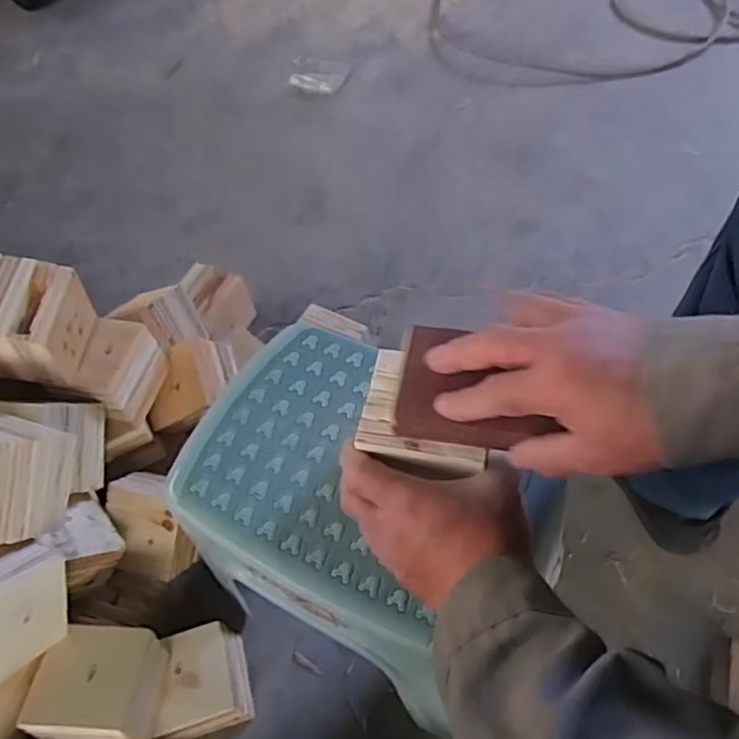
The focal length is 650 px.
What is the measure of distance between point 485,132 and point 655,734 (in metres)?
1.165

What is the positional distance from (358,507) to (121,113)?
1233mm

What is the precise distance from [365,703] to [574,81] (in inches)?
46.69

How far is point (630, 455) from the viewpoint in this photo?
0.343 metres

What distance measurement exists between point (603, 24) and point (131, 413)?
129.1cm

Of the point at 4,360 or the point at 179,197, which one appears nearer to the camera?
the point at 4,360

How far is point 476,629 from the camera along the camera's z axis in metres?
0.340

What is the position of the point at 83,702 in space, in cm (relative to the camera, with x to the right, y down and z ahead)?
(-26.6, 31.1, 61.1)

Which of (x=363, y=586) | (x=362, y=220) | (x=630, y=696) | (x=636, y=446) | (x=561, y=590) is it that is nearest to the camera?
(x=630, y=696)

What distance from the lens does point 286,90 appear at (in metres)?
1.369

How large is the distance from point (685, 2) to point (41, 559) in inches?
63.37

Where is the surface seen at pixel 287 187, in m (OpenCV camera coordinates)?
(-0.147, -0.328, 1.217)

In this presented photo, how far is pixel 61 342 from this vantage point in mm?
691

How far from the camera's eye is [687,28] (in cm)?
138.3

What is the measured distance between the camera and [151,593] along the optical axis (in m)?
0.752

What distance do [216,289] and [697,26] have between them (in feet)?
3.831

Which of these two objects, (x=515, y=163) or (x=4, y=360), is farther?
(x=515, y=163)

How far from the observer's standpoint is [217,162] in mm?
1263

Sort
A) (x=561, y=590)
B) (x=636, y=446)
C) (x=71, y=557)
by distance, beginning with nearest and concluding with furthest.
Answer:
(x=636, y=446), (x=71, y=557), (x=561, y=590)

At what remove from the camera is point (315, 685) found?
2.421 feet

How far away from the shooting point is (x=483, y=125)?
1.264 metres

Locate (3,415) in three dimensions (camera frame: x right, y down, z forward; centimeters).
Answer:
(-36.0, 4.6, 66.8)

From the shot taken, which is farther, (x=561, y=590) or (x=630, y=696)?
(x=561, y=590)
